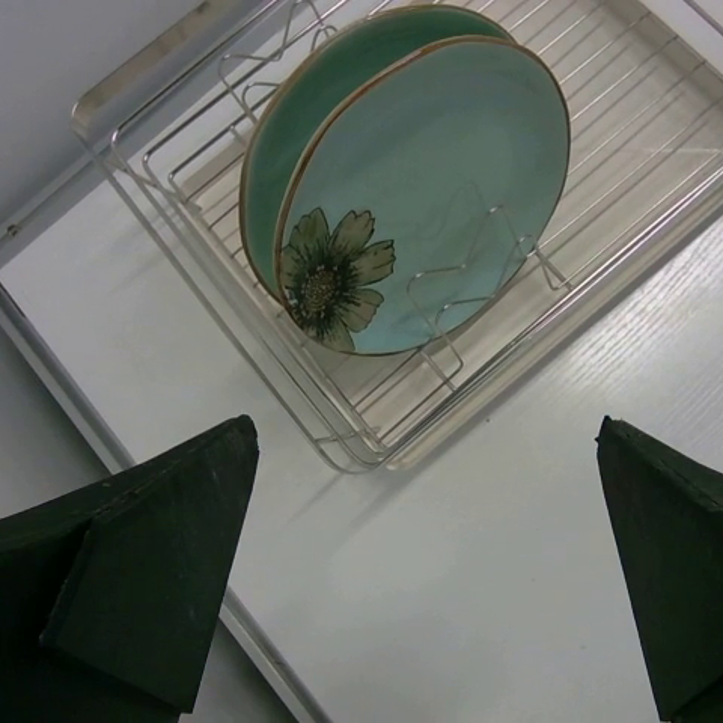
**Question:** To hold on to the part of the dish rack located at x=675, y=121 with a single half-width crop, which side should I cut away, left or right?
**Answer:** left

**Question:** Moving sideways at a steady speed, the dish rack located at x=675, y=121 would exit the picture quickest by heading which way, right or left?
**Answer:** right

